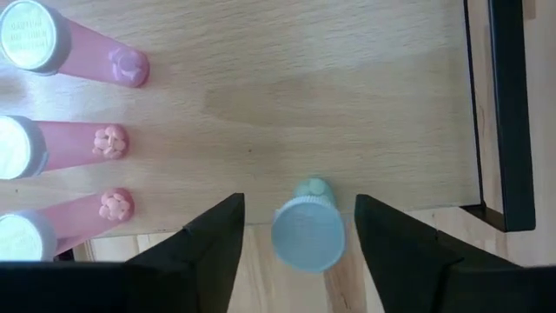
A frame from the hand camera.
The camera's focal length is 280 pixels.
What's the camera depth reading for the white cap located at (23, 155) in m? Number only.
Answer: 0.114
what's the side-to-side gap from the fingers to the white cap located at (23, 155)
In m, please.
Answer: left: 0.115
